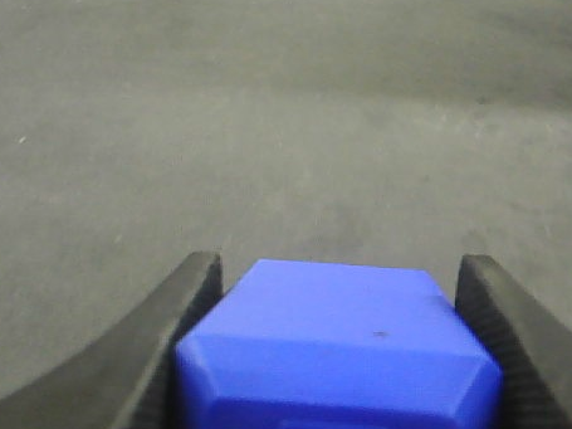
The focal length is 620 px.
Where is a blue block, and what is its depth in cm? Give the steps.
Position in the image: (331, 365)
Edges: (176, 363), (494, 363)
Size in the image = 494 - 176 = 318 px
Physical size ~ 4.5 cm
Depth = focal length * physical size / size in the image = 620 * 4.5 / 318 = 8.8 cm
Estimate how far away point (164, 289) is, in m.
0.110
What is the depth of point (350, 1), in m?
0.874
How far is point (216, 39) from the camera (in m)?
0.775
